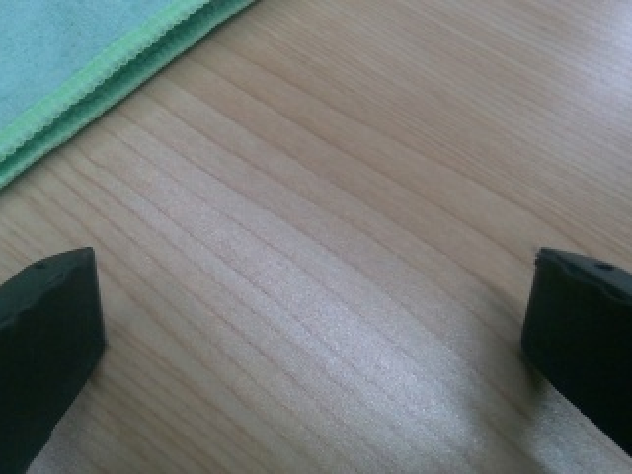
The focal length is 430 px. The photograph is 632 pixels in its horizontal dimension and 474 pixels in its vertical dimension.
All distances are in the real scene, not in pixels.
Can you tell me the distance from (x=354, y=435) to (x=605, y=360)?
47 mm

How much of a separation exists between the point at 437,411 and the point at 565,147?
8.4cm

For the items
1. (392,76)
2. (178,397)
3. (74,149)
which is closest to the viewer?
(178,397)

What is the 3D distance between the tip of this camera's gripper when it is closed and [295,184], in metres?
0.021

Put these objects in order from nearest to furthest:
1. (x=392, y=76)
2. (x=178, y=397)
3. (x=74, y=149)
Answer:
(x=178, y=397)
(x=74, y=149)
(x=392, y=76)

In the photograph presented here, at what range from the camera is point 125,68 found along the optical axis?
0.397ft

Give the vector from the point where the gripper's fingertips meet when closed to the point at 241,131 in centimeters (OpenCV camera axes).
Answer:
(-1.9, -3.7, 0.8)

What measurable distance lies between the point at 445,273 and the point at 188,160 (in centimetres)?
7.3

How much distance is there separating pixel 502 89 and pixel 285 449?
0.119 meters

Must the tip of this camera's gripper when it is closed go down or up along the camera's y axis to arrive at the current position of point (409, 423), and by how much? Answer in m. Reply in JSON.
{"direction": "down", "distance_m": 0.033}

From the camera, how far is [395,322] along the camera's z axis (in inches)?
3.99

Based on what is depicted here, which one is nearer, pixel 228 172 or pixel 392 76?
pixel 228 172

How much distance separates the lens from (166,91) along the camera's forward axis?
125mm

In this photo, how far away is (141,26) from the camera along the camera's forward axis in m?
0.120

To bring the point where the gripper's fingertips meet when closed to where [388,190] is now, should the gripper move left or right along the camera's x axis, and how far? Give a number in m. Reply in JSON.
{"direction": "right", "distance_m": 0.021}

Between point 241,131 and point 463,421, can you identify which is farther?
point 241,131

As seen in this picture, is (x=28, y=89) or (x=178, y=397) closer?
(x=178, y=397)

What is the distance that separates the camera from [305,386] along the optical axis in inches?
3.67

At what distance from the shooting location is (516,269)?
0.110m

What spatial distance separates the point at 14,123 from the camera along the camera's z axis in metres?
0.107

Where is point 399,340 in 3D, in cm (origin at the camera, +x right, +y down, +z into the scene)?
(1.9, 2.4, 10.0)

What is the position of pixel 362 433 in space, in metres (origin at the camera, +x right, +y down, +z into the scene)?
(0.009, 0.041, 0.090)

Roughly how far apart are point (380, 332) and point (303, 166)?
0.048 meters

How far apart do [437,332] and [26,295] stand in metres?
0.083

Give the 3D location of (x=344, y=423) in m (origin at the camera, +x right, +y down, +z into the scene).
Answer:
(0.006, 0.039, 0.091)

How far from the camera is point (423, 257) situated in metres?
0.109

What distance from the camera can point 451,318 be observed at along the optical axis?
4.05 inches
